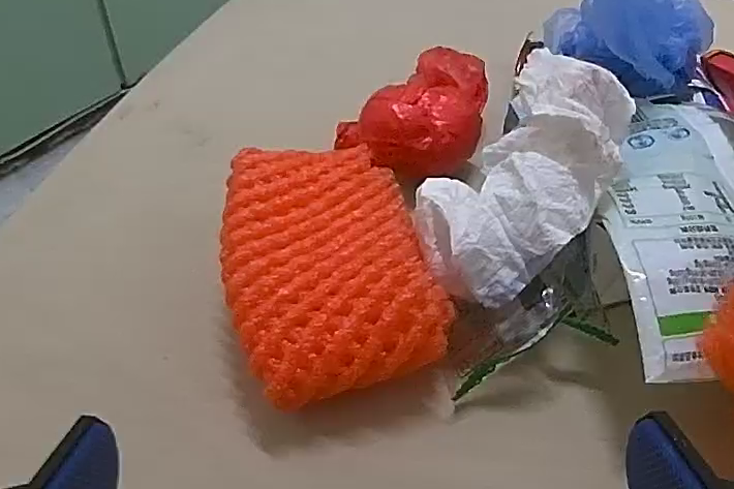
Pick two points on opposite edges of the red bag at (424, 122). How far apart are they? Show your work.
Actual size ≈ 4.7 cm
Endpoints: (392, 85), (461, 164)
Size in the image = √((461 - 392)² + (164 - 85)²) = 105 px
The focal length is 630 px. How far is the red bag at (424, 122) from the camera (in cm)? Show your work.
Distance from the camera = focal length × actual size / size in the image = 630 × 4.7 / 105 = 28.2 cm
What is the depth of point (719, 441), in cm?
17.2
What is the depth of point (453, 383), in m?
0.205
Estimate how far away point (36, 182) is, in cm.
131.9
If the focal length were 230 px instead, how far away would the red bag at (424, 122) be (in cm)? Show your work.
Distance from the camera = focal length × actual size / size in the image = 230 × 4.7 / 105 = 10.3 cm
